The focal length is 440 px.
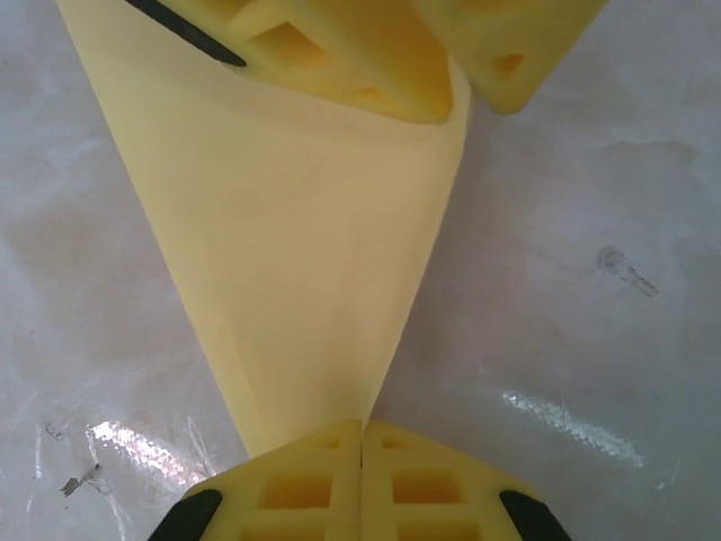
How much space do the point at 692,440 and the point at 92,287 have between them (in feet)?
0.45

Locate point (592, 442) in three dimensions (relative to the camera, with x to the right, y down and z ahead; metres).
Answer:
(0.048, 0.035, 0.092)

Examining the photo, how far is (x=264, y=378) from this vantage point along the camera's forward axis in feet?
0.32

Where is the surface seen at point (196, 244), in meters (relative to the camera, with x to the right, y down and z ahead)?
(-0.039, -0.007, 0.104)

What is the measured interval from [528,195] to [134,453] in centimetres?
10.7

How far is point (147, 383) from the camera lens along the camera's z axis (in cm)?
10.1

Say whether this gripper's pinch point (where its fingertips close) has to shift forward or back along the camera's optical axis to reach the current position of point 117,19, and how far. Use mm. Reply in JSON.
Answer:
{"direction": "forward", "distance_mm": 21}

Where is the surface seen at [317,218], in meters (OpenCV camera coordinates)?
(-0.010, -0.013, 0.102)

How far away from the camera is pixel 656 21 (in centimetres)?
10.3

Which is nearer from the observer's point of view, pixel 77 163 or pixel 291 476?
pixel 291 476

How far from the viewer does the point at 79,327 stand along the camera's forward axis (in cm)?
10.4

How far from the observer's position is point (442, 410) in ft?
0.31

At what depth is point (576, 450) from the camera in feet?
0.30

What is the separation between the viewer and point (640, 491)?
3.54 inches

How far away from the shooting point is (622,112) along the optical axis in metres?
0.10

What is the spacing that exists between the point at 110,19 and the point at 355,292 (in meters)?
0.10

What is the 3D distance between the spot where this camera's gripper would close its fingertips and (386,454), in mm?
20

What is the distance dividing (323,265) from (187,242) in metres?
0.03

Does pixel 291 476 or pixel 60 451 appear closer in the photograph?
pixel 291 476

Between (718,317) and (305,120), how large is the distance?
0.10 m

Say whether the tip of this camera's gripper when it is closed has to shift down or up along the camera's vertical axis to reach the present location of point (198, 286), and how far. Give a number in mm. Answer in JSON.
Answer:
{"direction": "up", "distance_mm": 33}

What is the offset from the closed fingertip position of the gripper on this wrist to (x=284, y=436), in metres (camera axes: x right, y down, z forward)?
(-0.017, 0.000, 0.004)

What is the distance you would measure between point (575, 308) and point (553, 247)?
0.01 metres

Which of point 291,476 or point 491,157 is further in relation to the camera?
point 491,157

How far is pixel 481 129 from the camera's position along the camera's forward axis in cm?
10.3
